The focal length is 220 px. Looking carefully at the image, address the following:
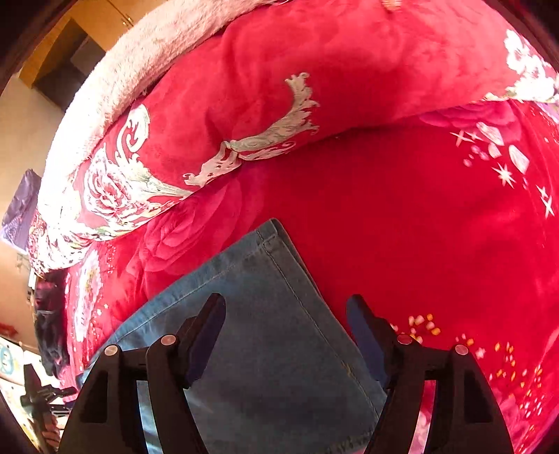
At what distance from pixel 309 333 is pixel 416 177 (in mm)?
164

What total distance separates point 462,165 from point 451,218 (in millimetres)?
67

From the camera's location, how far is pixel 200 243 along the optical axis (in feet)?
0.753

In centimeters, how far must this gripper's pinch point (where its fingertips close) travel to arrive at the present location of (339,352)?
6.0

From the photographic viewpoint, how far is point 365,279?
15.4cm

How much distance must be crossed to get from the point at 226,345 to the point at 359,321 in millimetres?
127

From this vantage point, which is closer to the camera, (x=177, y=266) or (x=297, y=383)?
(x=297, y=383)

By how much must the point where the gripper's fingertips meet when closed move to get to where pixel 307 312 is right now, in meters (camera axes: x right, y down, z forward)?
(0.016, 0.019, 0.030)

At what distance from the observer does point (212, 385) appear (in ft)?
0.521

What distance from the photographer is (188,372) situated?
60 mm

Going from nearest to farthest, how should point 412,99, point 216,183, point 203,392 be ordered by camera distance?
point 412,99 < point 203,392 < point 216,183

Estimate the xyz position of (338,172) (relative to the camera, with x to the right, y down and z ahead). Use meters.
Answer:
(0.051, -0.067, 0.198)

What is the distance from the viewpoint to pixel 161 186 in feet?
0.679

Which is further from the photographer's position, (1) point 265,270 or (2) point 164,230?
(2) point 164,230

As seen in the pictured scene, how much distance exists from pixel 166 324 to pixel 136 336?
0.074 meters

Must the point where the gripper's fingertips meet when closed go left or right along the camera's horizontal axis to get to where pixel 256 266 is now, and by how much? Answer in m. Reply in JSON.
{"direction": "left", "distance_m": 0.027}

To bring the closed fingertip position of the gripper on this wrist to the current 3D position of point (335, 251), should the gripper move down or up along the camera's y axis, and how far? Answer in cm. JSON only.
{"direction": "up", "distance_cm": 2.8}

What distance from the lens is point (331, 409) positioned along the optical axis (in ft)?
0.400

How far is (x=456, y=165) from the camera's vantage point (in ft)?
0.499

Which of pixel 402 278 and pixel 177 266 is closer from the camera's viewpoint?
pixel 402 278

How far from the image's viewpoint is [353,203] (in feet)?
0.593

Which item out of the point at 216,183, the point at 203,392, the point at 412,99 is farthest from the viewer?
the point at 216,183

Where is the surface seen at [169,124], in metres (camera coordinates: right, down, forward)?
(-0.098, -0.100, 0.145)

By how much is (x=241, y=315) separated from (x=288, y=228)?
8.8 cm

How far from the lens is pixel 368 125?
180 mm

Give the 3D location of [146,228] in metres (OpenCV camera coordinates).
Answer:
(-0.215, -0.019, 0.285)

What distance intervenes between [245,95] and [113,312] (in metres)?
0.366
